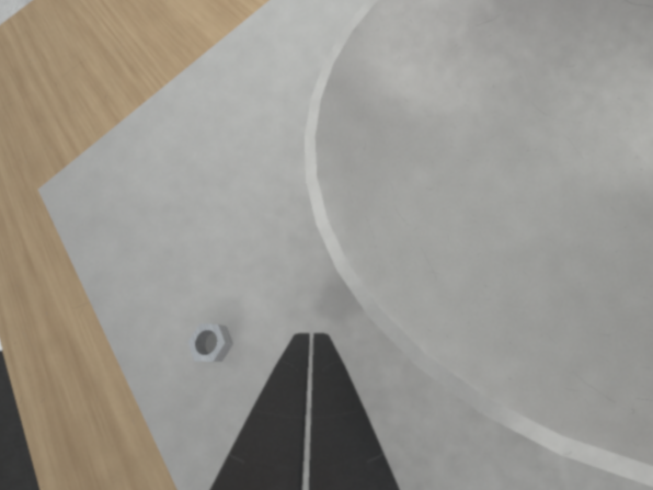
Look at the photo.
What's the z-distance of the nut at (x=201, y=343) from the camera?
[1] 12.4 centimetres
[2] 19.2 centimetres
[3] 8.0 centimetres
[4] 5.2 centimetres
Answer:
[1]
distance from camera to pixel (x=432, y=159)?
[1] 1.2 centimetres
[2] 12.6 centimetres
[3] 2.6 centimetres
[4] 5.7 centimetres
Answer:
[2]
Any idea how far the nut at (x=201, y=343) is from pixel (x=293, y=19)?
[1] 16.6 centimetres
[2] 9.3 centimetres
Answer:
[1]
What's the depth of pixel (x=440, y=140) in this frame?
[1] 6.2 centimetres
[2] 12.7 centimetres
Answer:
[2]
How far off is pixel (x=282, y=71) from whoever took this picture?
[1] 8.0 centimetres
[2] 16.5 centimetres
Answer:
[2]
